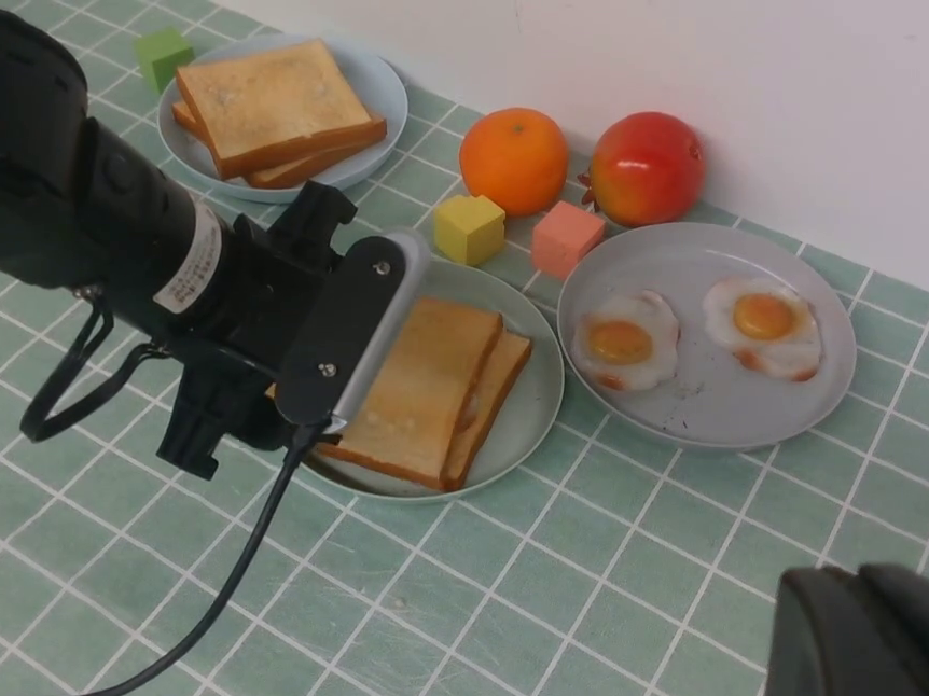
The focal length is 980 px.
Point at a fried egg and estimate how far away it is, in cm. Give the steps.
Position in the image: (626, 332)
Edges: (572, 352), (679, 334)
Size in pixels = sqrt((679 - 572)**2 + (352 - 334)**2) = 109 px
True size ~ 7.1 cm
Distance from the camera = focal length * true size / size in pixels = 980 * 7.1 / 109 = 63.8 cm
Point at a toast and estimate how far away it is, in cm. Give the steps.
Position in the image: (277, 109)
Edges: (198, 125), (349, 87)
Size in pixels = sqrt((349 - 198)**2 + (125 - 87)**2) = 156 px
True size ~ 11.5 cm
Distance from the camera = focal length * true size / size in pixels = 980 * 11.5 / 156 = 72.2 cm
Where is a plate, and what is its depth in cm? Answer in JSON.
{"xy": [722, 407], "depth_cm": 59.9}
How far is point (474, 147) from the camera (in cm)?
67.7
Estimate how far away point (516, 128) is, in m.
0.670
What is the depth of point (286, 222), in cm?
43.9
